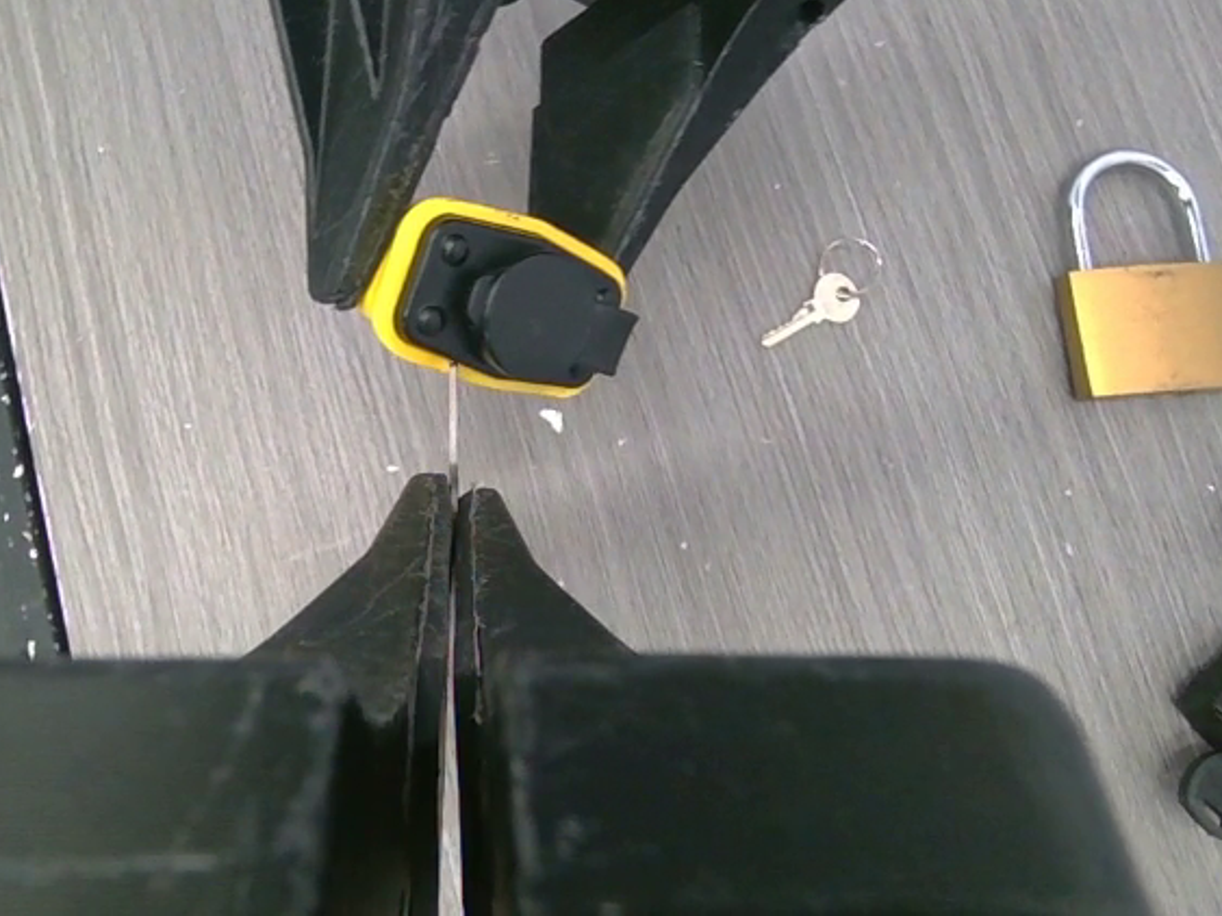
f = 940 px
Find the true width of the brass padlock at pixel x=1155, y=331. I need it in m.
0.07 m.
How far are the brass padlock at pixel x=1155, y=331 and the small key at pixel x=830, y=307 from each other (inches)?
5 in.
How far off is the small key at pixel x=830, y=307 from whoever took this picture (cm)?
37 cm.
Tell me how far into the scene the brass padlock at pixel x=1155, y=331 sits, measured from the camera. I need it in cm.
36 cm.
